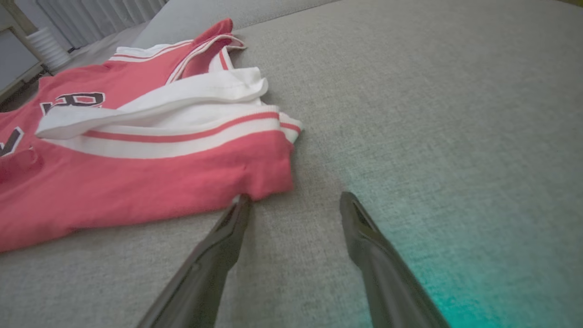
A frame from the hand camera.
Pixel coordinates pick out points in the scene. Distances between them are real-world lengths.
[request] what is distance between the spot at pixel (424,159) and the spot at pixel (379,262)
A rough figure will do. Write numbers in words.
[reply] Six centimetres
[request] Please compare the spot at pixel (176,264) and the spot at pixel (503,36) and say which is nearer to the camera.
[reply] The spot at pixel (176,264)
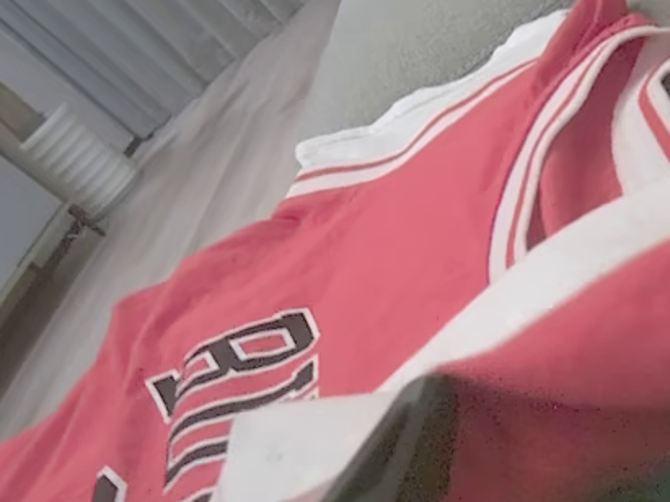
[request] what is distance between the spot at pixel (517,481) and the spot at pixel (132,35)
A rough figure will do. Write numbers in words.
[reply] Four hundred three centimetres
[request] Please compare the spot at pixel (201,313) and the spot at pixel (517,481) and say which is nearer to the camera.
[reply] The spot at pixel (517,481)
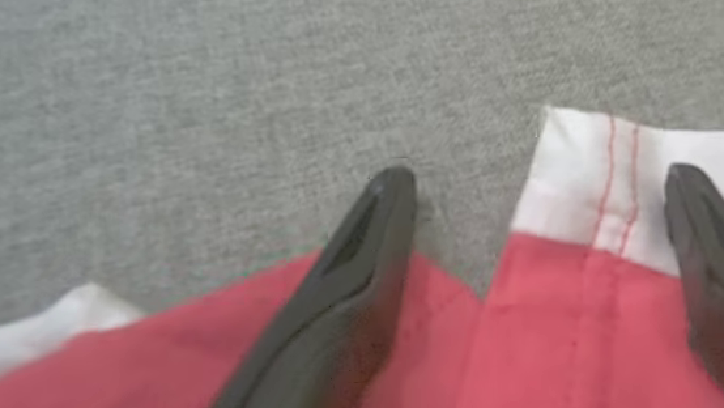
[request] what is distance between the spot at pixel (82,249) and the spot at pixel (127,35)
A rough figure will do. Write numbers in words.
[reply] Five centimetres
